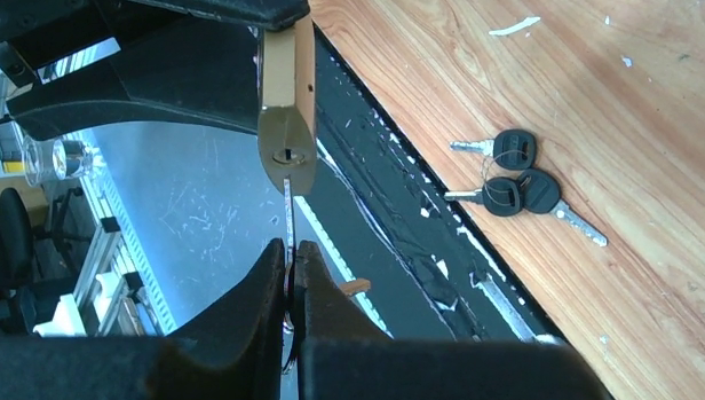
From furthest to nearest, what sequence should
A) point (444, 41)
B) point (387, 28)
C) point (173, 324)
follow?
1. point (173, 324)
2. point (387, 28)
3. point (444, 41)

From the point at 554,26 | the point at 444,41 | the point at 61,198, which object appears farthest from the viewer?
the point at 61,198

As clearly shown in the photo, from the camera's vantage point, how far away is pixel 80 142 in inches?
32.91

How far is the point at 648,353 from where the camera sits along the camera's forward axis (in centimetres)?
29.6

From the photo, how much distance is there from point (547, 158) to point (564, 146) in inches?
0.51

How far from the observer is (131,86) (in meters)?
0.186

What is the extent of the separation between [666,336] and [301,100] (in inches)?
10.62

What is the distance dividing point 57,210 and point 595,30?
12.446 feet

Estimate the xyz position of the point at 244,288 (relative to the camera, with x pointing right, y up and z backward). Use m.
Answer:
(-0.022, -0.018, -0.100)

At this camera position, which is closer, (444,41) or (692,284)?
(692,284)

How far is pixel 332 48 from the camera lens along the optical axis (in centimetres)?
43.2

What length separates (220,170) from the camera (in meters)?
0.568

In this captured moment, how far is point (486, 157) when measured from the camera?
0.347 meters

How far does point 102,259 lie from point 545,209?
74.9 centimetres

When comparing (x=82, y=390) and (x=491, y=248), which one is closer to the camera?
(x=82, y=390)

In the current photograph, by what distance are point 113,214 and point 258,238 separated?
0.401m

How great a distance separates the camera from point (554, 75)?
31.1 cm

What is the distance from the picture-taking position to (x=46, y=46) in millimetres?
185

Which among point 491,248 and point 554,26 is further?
point 491,248

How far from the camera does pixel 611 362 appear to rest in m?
0.310

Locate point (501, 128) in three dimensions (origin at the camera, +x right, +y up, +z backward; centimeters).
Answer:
(9.9, 4.8, -33.7)

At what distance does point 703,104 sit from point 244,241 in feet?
1.399

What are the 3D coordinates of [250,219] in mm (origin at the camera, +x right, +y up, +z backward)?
(-114, -21, -538)
